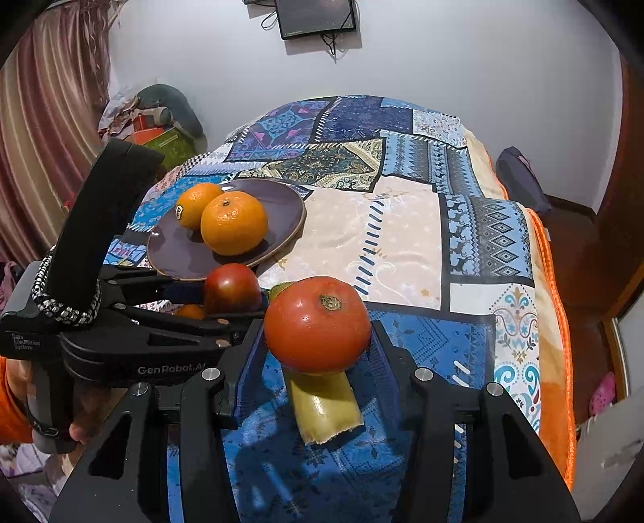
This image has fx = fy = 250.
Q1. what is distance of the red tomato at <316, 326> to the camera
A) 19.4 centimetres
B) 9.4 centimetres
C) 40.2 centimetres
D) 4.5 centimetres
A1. B

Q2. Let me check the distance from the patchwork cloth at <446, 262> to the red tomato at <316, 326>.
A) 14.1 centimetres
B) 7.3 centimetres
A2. A

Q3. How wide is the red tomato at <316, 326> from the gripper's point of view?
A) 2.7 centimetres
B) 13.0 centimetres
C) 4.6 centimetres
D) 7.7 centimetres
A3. C

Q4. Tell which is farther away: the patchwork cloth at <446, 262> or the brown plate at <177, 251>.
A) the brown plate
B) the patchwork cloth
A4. A

